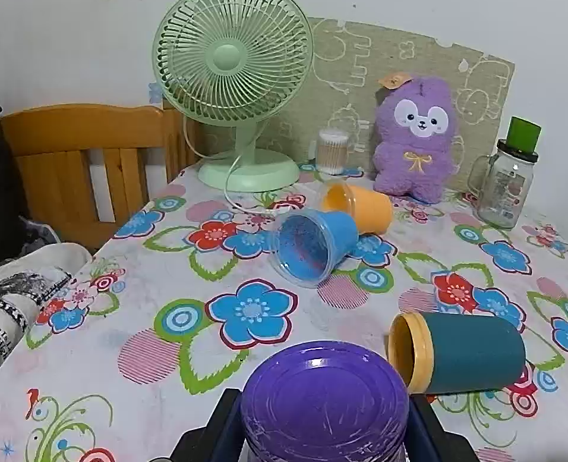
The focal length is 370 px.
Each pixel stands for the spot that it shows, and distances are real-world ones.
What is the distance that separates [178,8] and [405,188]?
45.2 cm

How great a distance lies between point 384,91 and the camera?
621mm

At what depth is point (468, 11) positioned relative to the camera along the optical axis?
1.684 ft

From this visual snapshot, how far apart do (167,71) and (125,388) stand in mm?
412

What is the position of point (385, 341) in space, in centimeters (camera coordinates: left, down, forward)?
(-9.1, 9.8, 31.0)

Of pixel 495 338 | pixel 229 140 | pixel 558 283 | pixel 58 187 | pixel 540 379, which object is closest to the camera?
pixel 495 338

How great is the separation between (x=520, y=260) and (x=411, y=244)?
0.177 m

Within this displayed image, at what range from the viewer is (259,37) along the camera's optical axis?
0.433 m

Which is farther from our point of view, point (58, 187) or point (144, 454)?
point (58, 187)

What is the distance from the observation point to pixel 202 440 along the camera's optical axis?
83 millimetres

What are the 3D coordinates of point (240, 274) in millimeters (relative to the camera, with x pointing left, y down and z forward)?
(46, 46, 390)

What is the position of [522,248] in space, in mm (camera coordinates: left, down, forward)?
(-374, 12, 491)

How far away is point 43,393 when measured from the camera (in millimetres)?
237

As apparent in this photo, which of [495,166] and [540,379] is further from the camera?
[495,166]

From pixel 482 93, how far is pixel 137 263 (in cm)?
63.2

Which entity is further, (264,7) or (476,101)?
(476,101)

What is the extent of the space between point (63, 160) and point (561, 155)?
110.1cm

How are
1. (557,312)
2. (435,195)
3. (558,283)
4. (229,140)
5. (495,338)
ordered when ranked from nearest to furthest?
(495,338) → (557,312) → (558,283) → (435,195) → (229,140)

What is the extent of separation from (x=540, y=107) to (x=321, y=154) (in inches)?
17.50

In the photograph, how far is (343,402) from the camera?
0.098 metres

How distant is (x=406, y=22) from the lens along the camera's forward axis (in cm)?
55.3

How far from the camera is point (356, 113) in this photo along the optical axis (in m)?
0.654

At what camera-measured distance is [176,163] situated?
714mm
